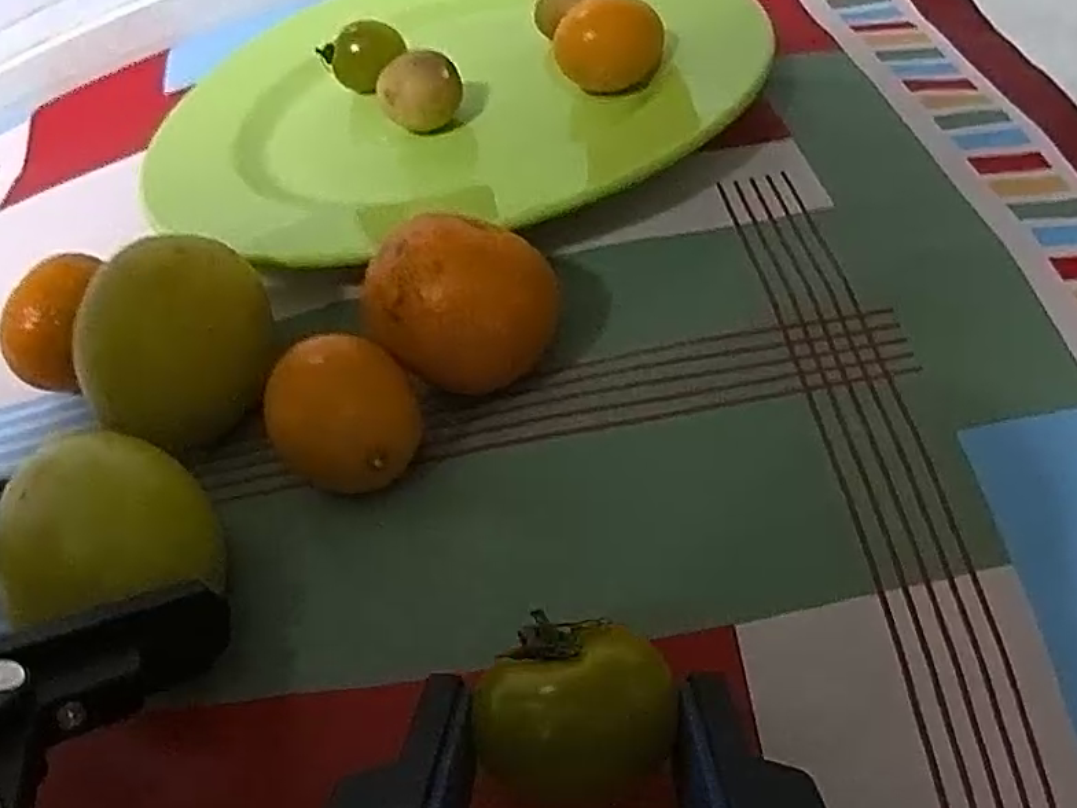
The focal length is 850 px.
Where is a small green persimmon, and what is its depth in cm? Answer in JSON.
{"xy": [574, 708], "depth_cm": 10.6}
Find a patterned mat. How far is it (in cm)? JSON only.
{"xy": [1040, 377], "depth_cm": 16.9}
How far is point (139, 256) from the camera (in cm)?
17.1
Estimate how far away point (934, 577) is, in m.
0.145
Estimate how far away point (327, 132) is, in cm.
27.3
